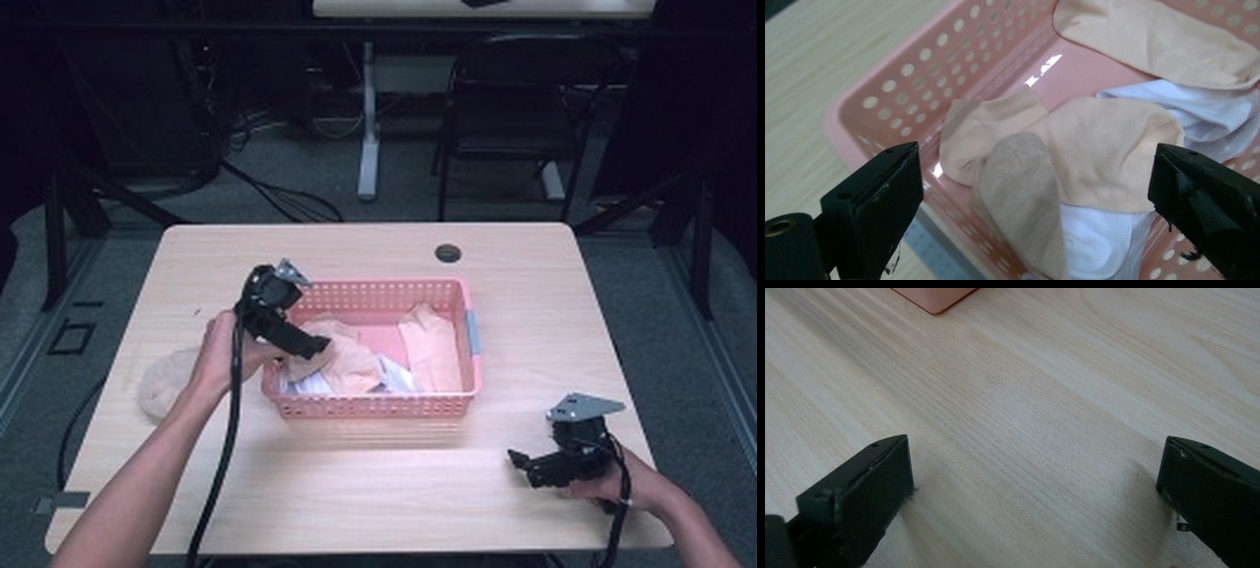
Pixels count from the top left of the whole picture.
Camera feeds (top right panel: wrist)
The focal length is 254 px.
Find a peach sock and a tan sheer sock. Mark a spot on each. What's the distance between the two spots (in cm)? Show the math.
Peach sock: pixel (1109, 145), depth ≈ 17.5 cm
Tan sheer sock: pixel (1022, 193), depth ≈ 14.1 cm
Difference across the image ≈ 6.7 cm
Depth difference = 17.5 - 14.1 = 3.4 cm
Distance = √(difference across the image² + depth difference²) = √(6.7² + 3.4²) = 7.5 cm
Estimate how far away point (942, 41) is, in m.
0.166
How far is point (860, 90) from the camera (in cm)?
14.2
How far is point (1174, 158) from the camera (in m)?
0.082
